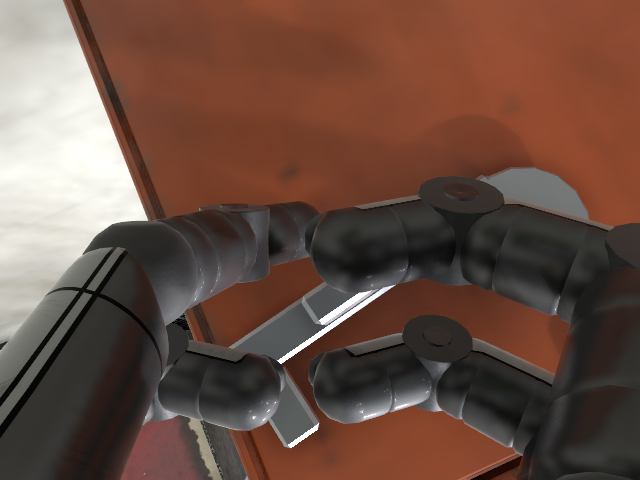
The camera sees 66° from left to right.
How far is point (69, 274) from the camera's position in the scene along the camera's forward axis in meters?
0.07

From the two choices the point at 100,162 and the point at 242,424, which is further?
the point at 100,162

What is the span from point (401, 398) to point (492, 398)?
0.02 m

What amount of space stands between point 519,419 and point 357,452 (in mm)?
98

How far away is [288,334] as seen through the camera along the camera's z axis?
0.564 ft

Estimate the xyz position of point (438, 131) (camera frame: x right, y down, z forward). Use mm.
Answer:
(49, -45, 203)

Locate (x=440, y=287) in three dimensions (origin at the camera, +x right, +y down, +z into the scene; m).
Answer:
(0.047, 0.018, 0.192)

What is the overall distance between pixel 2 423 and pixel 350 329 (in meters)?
0.15

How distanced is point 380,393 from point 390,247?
37 millimetres

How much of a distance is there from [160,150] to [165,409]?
0.423 feet

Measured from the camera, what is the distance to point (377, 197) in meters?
0.20

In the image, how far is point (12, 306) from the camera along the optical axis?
56.30 inches

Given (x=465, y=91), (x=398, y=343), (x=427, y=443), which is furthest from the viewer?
(x=465, y=91)

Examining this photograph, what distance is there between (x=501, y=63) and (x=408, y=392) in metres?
0.16

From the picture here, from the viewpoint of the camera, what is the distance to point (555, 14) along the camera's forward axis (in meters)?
0.21

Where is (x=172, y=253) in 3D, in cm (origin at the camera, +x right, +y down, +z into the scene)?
(-2.4, 0.2, 7.9)

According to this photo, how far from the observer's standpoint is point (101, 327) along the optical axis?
0.06m

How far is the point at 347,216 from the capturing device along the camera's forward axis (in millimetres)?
87

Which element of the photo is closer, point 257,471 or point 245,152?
point 257,471

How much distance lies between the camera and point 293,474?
0.600 feet

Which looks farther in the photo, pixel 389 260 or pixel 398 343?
pixel 398 343

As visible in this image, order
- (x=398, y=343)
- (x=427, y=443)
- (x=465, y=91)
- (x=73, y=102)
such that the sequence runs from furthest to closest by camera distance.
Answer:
(x=73, y=102) > (x=465, y=91) > (x=427, y=443) > (x=398, y=343)

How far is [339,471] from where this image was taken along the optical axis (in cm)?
18.2
